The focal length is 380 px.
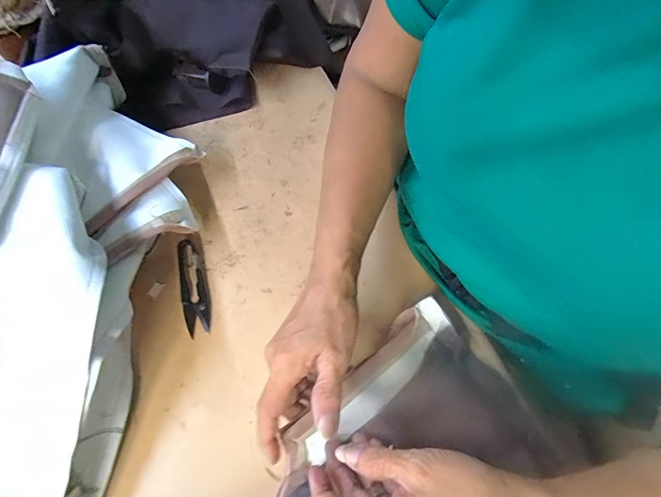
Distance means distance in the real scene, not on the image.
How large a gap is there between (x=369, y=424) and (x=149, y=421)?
178mm

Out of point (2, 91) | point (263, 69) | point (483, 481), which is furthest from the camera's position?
point (263, 69)

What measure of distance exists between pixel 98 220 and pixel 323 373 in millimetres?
248

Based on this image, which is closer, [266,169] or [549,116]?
[549,116]

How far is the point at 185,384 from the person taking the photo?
322 millimetres

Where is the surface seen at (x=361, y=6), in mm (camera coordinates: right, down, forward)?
(94, -749, 1177)

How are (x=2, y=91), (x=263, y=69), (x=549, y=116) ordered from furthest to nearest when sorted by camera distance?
(x=263, y=69), (x=2, y=91), (x=549, y=116)

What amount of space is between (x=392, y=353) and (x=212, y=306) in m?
0.170

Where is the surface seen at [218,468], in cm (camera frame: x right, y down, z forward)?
(-8.7, 17.1, 29.4)

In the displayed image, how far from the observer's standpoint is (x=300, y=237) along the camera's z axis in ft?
1.271

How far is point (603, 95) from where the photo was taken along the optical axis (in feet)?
0.539

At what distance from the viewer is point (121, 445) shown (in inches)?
11.65

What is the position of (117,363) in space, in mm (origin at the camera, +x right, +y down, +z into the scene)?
(-175, 94, 307)

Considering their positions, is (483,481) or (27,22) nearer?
(483,481)

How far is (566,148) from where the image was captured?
0.182 metres

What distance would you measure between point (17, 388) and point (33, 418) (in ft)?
0.087

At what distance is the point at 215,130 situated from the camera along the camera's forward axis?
0.462 meters

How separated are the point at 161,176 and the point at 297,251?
0.519 ft

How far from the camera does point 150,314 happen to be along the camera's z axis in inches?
13.87

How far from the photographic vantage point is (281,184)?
1.380 ft

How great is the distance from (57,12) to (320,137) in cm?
34.4

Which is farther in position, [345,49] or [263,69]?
[345,49]

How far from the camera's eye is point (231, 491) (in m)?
0.287
